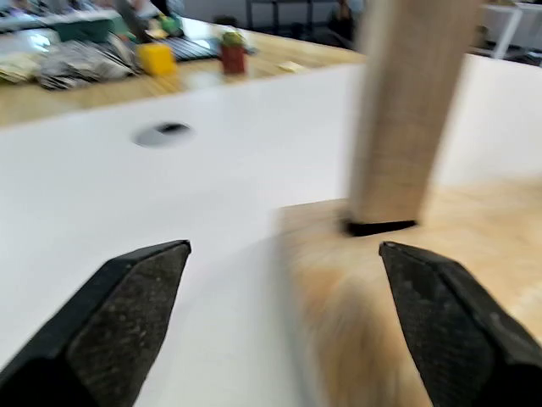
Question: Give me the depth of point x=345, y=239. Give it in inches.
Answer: 4.8 inches

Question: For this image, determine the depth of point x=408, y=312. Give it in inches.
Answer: 3.0 inches

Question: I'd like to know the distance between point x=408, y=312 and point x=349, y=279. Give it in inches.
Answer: 1.2 inches

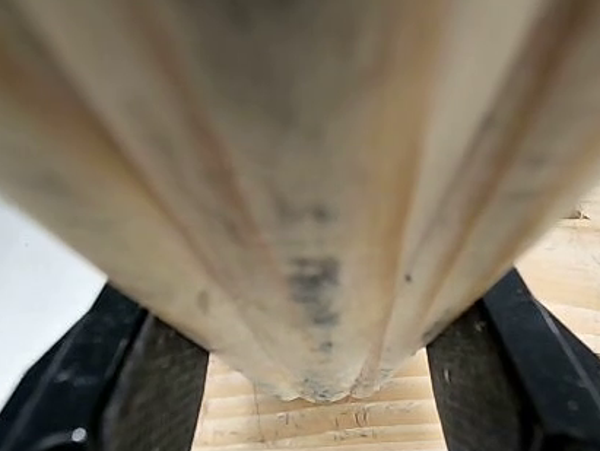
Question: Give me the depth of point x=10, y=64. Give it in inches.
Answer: 1.9 inches

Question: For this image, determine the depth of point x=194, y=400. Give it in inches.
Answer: 3.0 inches

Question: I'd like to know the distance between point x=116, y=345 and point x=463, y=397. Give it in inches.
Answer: 2.1 inches

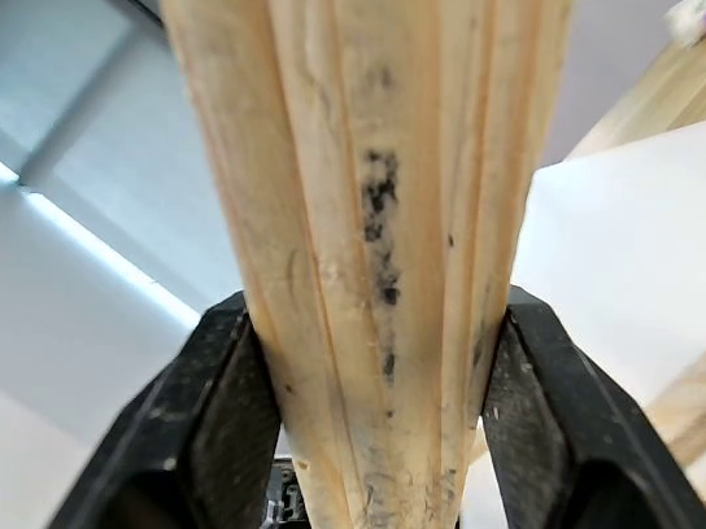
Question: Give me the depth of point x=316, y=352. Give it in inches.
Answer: 2.7 inches

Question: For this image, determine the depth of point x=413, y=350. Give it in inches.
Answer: 2.6 inches

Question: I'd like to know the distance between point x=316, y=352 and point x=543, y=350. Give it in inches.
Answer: 1.5 inches

